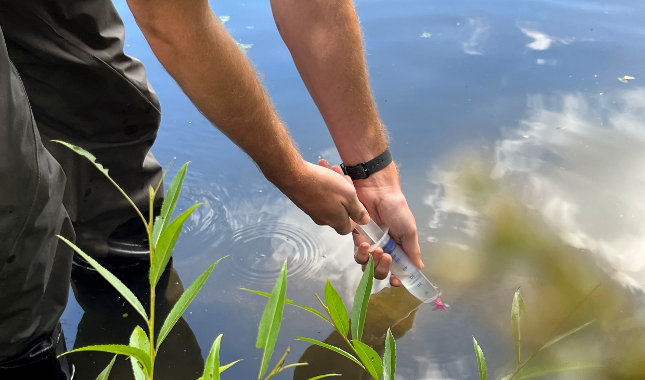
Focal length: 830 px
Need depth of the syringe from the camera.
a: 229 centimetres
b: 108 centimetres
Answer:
b
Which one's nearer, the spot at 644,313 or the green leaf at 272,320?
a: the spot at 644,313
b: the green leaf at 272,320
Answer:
b
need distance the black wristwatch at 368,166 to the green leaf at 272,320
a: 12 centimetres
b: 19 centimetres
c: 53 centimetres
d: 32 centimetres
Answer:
c
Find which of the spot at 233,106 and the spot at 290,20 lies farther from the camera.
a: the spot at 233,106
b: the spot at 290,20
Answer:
b
